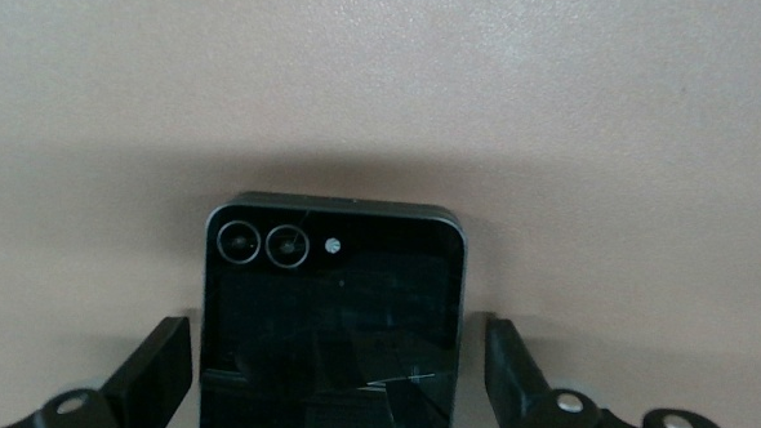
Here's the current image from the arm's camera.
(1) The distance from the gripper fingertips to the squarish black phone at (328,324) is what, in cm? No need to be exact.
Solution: 3 centimetres
